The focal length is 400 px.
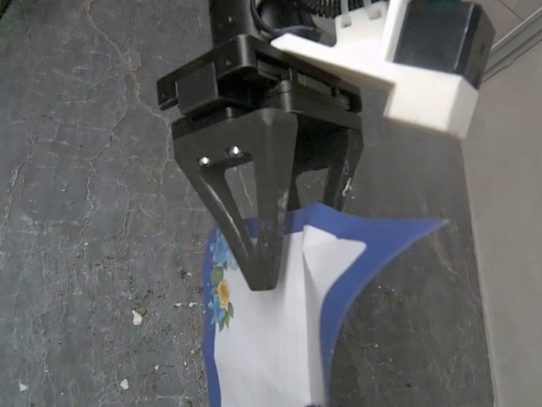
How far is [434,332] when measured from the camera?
54.3 centimetres

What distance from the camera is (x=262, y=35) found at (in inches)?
7.66

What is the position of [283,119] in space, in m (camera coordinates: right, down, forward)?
(0.006, -0.034, 0.174)

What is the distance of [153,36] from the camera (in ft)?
1.671

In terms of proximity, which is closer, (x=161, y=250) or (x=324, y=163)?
(x=324, y=163)

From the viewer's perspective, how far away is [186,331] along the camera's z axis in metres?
0.403

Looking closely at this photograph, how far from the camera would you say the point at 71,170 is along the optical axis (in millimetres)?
413

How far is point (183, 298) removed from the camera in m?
0.413

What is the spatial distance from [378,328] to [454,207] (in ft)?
0.955

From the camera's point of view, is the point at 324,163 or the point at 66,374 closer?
the point at 324,163

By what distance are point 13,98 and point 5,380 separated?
235 mm

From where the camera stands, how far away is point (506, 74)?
726mm

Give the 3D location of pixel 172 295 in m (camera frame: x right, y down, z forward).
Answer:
(-0.093, 0.084, 0.410)

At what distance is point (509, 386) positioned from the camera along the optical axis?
0.561m

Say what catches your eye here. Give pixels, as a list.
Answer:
- letter (270,365)

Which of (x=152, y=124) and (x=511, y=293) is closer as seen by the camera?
(x=152, y=124)

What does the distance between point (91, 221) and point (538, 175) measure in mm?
653

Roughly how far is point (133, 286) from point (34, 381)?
0.097m
